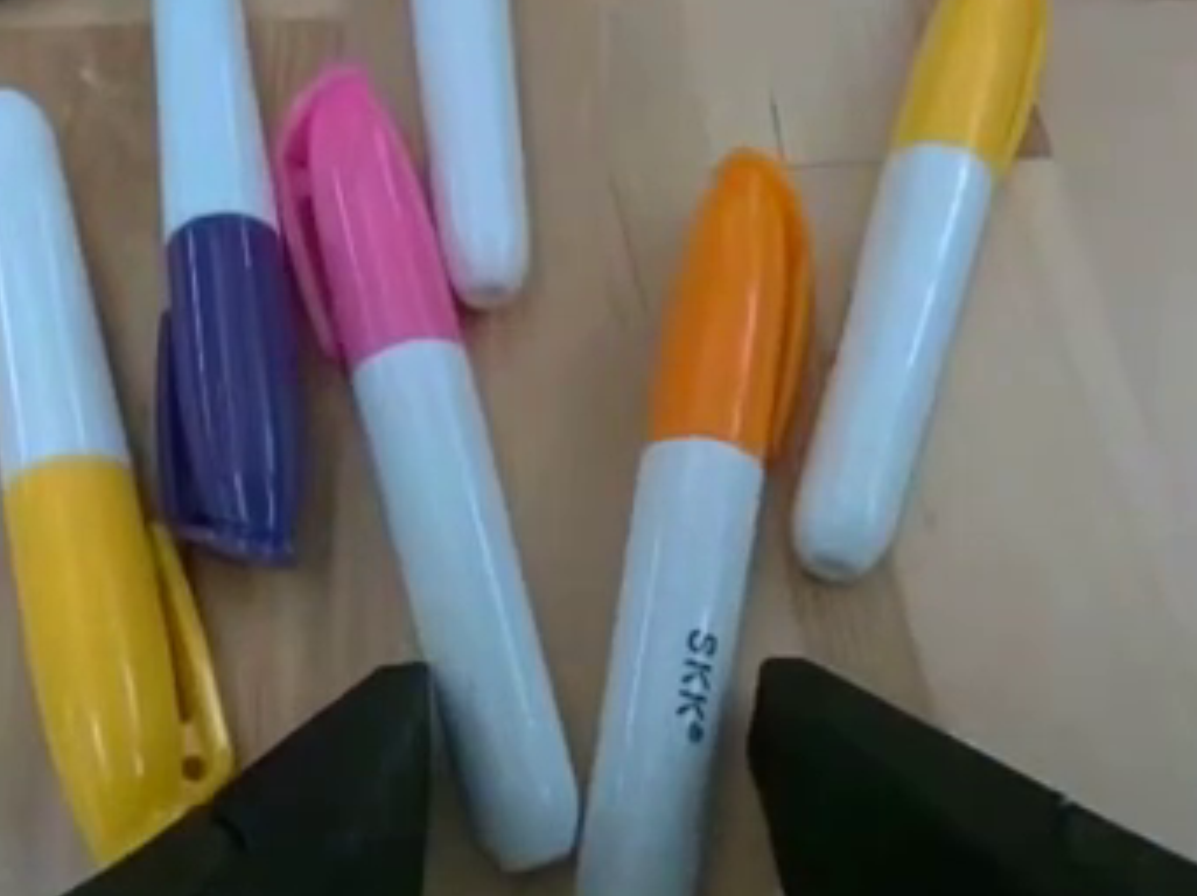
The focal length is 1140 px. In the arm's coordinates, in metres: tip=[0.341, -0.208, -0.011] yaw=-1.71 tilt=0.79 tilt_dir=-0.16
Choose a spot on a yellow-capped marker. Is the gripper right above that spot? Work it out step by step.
Yellow-capped marker: pixel (85, 547)
Going straight down, the gripper lands at: (605, 719)
Gap right in the image ≈ -0.048 m
Gap up in the image ≈ 0.013 m
Image right, in the arm's axes = (cos(yaw), sin(yaw)) = (cos(-1.71), sin(-1.71)) = (-0.139, -0.990)
Image up, in the arm's axes = (-sin(yaw), cos(yaw)) = (0.990, -0.139)
Move = gap right × image right + gap up × image up = -0.048 × (-0.139, -0.990) + 0.013 × (0.990, -0.139) = (0.020, 0.046) m
Goal = tip + move = (0.341, -0.208) + (0.020, 0.046) = (0.361, -0.162) m
Distance to move = √(0.020² + 0.046²) = 0.050 m
Lined up (within 0.02 m)? 0.050 ≥ 0.02, so no
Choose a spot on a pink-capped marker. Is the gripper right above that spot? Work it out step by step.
Pink-capped marker: pixel (421, 481)
Going straight down, the gripper lands at: (605, 719)
Gap right in the image ≈ -0.018 m
Gap up in the image ≈ 0.021 m
Image right, in the arm's axes = (cos(yaw), sin(yaw)) = (cos(-1.71), sin(-1.71)) = (-0.139, -0.990)
Image up, in the arm's axes = (-sin(yaw), cos(yaw)) = (0.990, -0.139)
Move = gap right × image right + gap up × image up = -0.018 × (-0.139, -0.990) + 0.021 × (0.990, -0.139) = (0.023, 0.015) m
Goal = tip + move = (0.341, -0.208) + (0.023, 0.015) = (0.364, -0.193) m
Distance to move = √(0.023² + 0.015²) = 0.027 m
Lined up (within 0.02 m)? 0.027 ≥ 0.02, so no
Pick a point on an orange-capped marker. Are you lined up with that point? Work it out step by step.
Orange-capped marker: pixel (677, 582)
Going straight down, the gripper lands at: (605, 719)
Gap right in the image ≈ 0.007 m
Gap up in the image ≈ 0.011 m
Image right, in the arm's axes = (cos(yaw), sin(yaw)) = (cos(-1.71), sin(-1.71)) = (-0.139, -0.990)
Image up, in the arm's axes = (-sin(yaw), cos(yaw)) = (0.990, -0.139)
Move = gap right × image right + gap up × image up = 0.007 × (-0.139, -0.990) + 0.011 × (0.990, -0.139) = (0.010, -0.008) m
Goal = tip + move = (0.341, -0.208) + (0.010, -0.008) = (0.351, -0.216) m
Distance to move = √(0.010² + (-0.008)²) = 0.013 m
Lined up (within 0.02 m)? 0.013 < 0.02, so yes
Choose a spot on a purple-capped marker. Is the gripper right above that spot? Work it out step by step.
Purple-capped marker: pixel (215, 337)
Going straight down, the gripper lands at: (605, 719)
Gap right in the image ≈ -0.038 m
Gap up in the image ≈ 0.035 m
Image right, in the arm's axes = (cos(yaw), sin(yaw)) = (cos(-1.71), sin(-1.71)) = (-0.139, -0.990)
Image up, in the arm's axes = (-sin(yaw), cos(yaw)) = (0.990, -0.139)
Move = gap right × image right + gap up × image up = -0.038 × (-0.139, -0.990) + 0.035 × (0.990, -0.139) = (0.040, 0.033) m
Goal = tip + move = (0.341, -0.208) + (0.040, 0.033) = (0.381, -0.175) m
Distance to move = √(0.040² + 0.033²) = 0.052 m
Lined up (within 0.02 m)? 0.052 ≥ 0.02, so no
